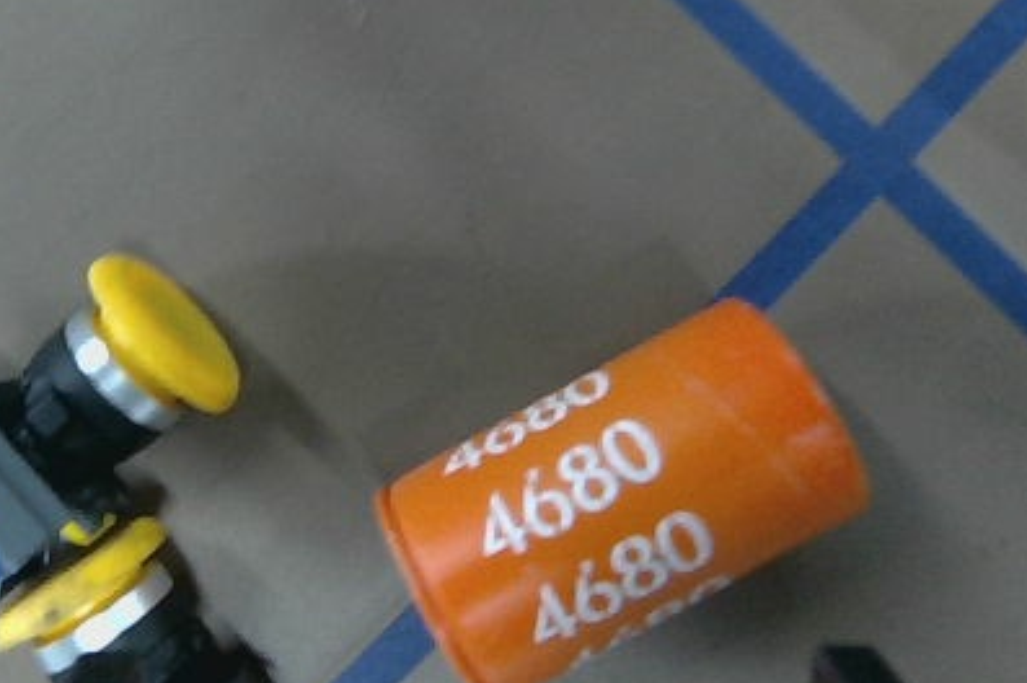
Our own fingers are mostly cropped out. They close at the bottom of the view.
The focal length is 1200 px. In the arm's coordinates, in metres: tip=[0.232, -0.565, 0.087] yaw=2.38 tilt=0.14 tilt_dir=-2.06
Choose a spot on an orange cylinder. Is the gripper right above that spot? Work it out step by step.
Orange cylinder: at (697, 459)
Where the gripper would land: (472, 585)
Offset right in the picture ≈ 0.039 m
Offset up in the picture ≈ 0.022 m
Picture right, in the arm's axes = (cos(yaw), sin(yaw)) = (cos(2.38), sin(2.38)) = (-0.724, 0.690)
Picture up, in the arm's axes = (-sin(yaw), cos(yaw)) = (-0.690, -0.724)
Move = offset right × picture right + offset up × picture up = 0.039 × (-0.724, 0.690) + 0.022 × (-0.690, -0.724) = (-0.043, 0.011) m
Target = tip + move = (0.232, -0.565) + (-0.043, 0.011) = (0.189, -0.554) m
Distance to move = √((-0.043)² + 0.011²) = 0.044 m
Lined up (within 0.02 m)? 0.044 ≥ 0.02, so no
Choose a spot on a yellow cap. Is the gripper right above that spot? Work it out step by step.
Yellow cap: at (156, 329)
Where the gripper would land: (472, 585)
Offset right in the picture ≈ -0.058 m
Offset up in the picture ≈ 0.044 m
Picture right, in the arm's axes = (cos(yaw), sin(yaw)) = (cos(2.38), sin(2.38)) = (-0.724, 0.690)
Picture up, in the arm's axes = (-sin(yaw), cos(yaw)) = (-0.690, -0.724)
Move = offset right × picture right + offset up × picture up = -0.058 × (-0.724, 0.690) + 0.044 × (-0.690, -0.724) = (0.012, -0.072) m
Target = tip + move = (0.232, -0.565) + (0.012, -0.072) = (0.244, -0.637) m
Distance to move = √(0.012² + (-0.072)²) = 0.073 m
Lined up (within 0.02 m)? 0.073 ≥ 0.02, so no
